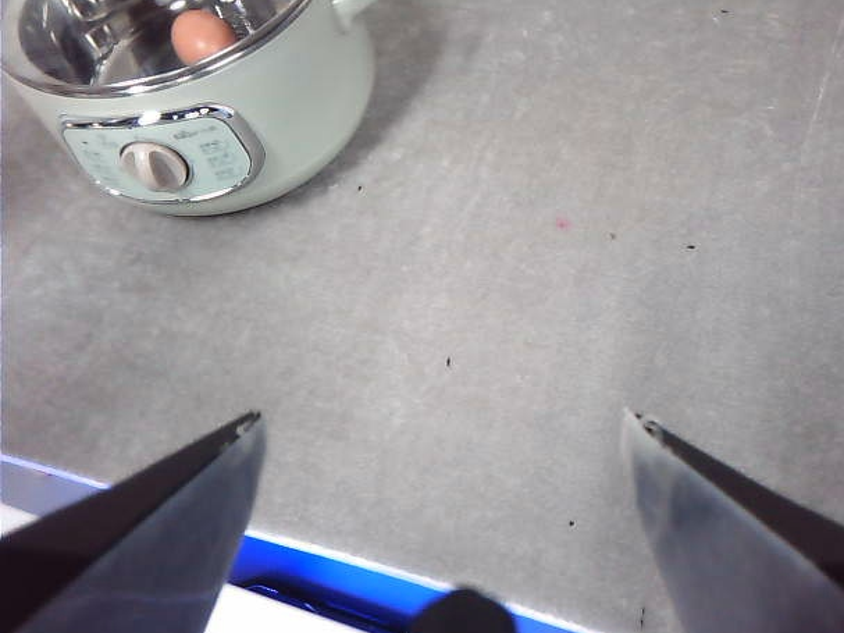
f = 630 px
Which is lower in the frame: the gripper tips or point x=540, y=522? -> In the frame, point x=540, y=522 appears lower than the gripper tips.
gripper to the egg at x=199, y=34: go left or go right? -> Hmm, left.
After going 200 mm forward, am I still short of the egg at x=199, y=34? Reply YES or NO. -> YES
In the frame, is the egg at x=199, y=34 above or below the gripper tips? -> In the frame, the egg at x=199, y=34 is above the gripper tips.
